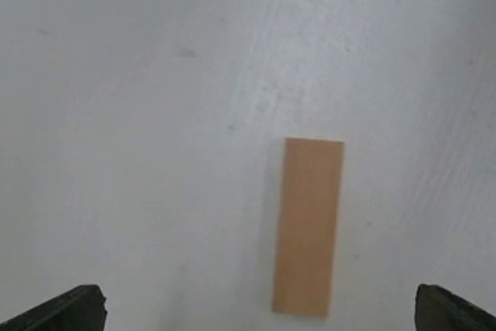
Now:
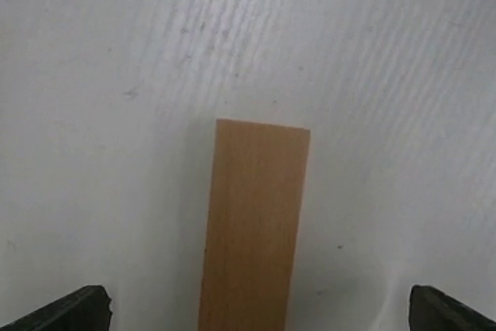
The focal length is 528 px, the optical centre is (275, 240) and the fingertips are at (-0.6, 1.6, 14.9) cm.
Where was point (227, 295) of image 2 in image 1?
[292, 252]
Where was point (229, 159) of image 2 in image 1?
[293, 162]
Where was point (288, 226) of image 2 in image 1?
[331, 205]
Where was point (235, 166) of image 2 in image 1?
[297, 166]
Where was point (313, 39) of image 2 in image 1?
[345, 88]
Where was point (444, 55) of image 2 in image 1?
[430, 94]
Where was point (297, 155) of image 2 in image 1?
[337, 158]
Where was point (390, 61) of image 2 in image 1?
[396, 99]
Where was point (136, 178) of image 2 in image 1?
[234, 180]
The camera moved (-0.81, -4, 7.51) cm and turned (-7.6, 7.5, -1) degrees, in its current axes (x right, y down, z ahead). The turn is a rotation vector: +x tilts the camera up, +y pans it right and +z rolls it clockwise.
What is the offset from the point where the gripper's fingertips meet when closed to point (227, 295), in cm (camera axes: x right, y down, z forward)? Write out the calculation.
In image 1: (292, 252)
Lens distortion: small
With the camera's turn undone = (292, 252) rotated by (7.6, -7.5, 1) degrees = (223, 181)
Parallax in y = 181 - 295 = -114 px
Pixels from centre = 181 - 240 = -59 px
Depth = (focal length × move down - pixels from centre × move ahead) / parallax = (528 × (-4) - (-59) × 7.51) / (-114) = (-2112 - (-443.09)) / (-114) = -1668.91 / (-114) = 14.6 cm
Right of the camera = (x - centre x) × depth / focal length = (227 - 275) × 14.6 / 528 = -1.3 cm
Down from the camera = (y - centre y) × depth / focal length = (295 - 240) × 14.6 / 528 = 1.5 cm
Offset = (right, down, depth) - fingertips = (-1.3, 1.5, 14.6) - (-0.6, 1.6, 14.9) = (-0.7, -0.1, -0.3) cm
Between the fingers? yes
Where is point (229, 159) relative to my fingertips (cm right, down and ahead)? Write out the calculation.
In image 1: (293, 162)
Lens distortion: small
With the camera's turn undone = (293, 162) rotated by (7.6, -7.5, 1) degrees = (225, 88)
Parallax in y = 88 - 159 = -71 px
Pixels from centre = 88 - 240 = -152 px
Depth = (focal length × move down - pixels from centre × move ahead) / parallax = (528 × (-4) - (-152) × 7.51) / (-71) = (-2112 - (-1141.52)) / (-71) = -970.48 / (-71) = 13.7 cm
Right of the camera = (x - centre x) × depth / focal length = (229 - 275) × 13.7 / 528 = -1.2 cm
Down from the camera = (y - centre y) × depth / focal length = (159 - 240) × 13.7 / 528 = -2.1 cm
Offset = (right, down, depth) - fingertips = (-1.2, -2.1, 13.7) - (-0.6, 1.6, 14.9) = (-0.6, -3.7, -1.2) cm
Between the fingers? no
